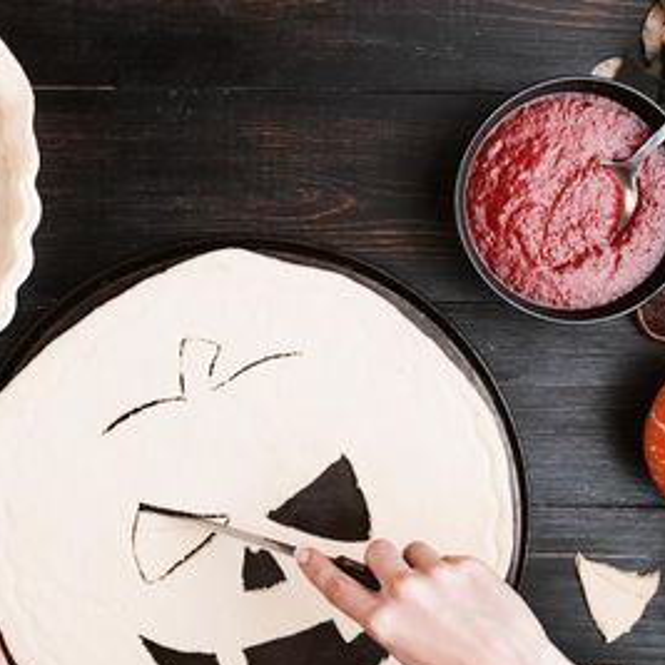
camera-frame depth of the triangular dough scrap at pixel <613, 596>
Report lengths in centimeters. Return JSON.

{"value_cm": 99.3}

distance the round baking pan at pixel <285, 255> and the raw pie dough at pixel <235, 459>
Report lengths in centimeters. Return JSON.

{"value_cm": 11.6}

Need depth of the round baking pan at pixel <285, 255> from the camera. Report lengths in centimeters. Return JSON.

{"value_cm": 96.8}

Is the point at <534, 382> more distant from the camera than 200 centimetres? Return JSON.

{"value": false}

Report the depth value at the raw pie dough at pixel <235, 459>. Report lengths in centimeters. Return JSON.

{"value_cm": 97.0}

